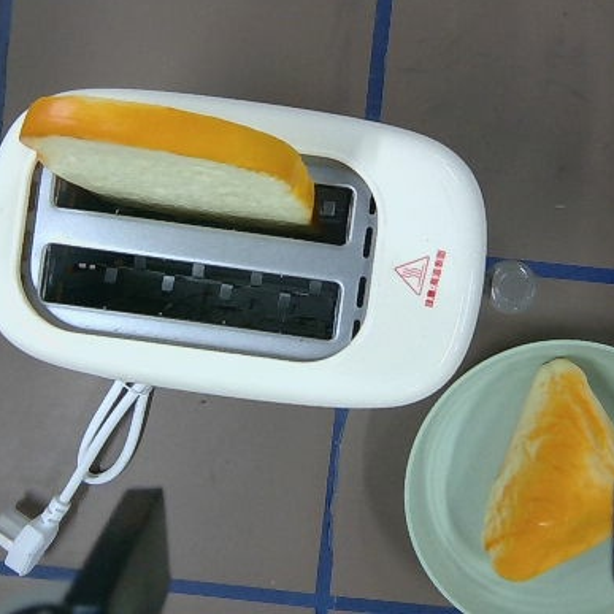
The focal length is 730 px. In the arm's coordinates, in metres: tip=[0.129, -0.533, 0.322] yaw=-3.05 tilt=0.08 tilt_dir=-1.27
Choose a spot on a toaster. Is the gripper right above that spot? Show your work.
Toaster: pixel (346, 311)
Going straight down, the gripper lands at: (366, 365)
Error right in the image: about -0.008 m
Error up in the image: about 0.022 m
Image right, in the arm's axes = (cos(yaw), sin(yaw)) = (cos(-3.05), sin(-3.05)) = (-0.996, -0.091)
Image up, in the arm's axes = (-sin(yaw), cos(yaw)) = (0.091, -0.996)
Move = error right * image right + error up * image up = -0.008 * (-0.996, -0.091) + 0.022 * (0.091, -0.996) = (0.010, -0.021) m
Target = tip + move = (0.129, -0.533) + (0.010, -0.021) = (0.139, -0.554) m
Distance to move = sqrt(0.010^2 + (-0.021)^2) = 0.023 m
Lined up (within 0.02 m)? 0.023 >= 0.02, so no
